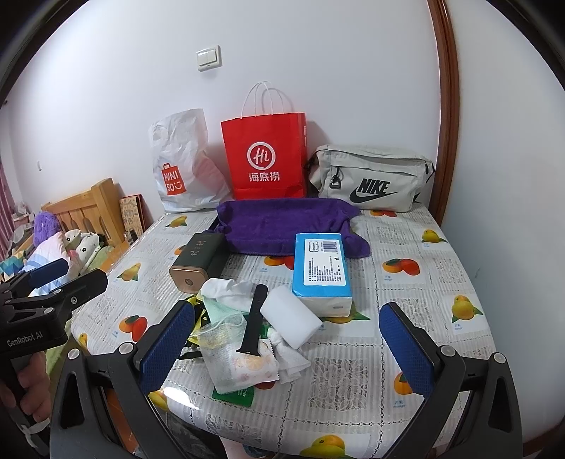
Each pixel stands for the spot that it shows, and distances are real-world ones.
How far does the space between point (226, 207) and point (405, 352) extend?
23.45 inches

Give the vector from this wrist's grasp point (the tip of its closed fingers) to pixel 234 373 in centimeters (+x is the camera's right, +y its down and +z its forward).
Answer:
(-7.0, 13.8, 11.1)

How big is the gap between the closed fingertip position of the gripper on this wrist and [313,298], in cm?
18.3

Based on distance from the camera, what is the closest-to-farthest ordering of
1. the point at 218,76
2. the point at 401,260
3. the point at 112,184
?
the point at 401,260 < the point at 218,76 < the point at 112,184

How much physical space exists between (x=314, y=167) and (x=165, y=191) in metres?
0.49

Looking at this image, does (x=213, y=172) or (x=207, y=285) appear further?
(x=213, y=172)

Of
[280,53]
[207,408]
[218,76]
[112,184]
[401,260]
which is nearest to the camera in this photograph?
[207,408]

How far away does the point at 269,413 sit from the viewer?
209 millimetres

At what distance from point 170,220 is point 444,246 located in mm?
811

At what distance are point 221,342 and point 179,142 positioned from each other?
0.54 meters

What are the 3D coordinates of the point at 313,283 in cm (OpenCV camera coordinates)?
(3.8, 6.5, 31.8)

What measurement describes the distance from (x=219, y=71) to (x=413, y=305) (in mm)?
852

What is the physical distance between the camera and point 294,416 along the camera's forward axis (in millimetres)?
205

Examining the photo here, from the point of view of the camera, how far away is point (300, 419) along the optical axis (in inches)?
7.90

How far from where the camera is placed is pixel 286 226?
558mm

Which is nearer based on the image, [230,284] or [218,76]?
[230,284]

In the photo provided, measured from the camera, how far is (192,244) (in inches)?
16.34

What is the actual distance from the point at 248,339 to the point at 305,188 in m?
0.50

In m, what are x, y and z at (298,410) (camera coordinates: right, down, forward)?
(0.014, 0.215, 0.212)

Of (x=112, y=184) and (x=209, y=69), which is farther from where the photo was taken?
(x=112, y=184)

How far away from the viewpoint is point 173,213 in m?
0.69

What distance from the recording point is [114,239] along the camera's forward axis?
2.943 ft

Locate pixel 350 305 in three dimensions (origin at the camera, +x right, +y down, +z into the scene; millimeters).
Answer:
(95, 98, 309)

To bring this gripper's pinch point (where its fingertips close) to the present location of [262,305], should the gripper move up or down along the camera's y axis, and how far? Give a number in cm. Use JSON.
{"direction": "down", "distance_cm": 5.9}

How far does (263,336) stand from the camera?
11.36 inches

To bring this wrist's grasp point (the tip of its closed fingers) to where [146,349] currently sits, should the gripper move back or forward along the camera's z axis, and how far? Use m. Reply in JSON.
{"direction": "back", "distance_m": 0.066}

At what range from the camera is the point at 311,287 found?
313 mm
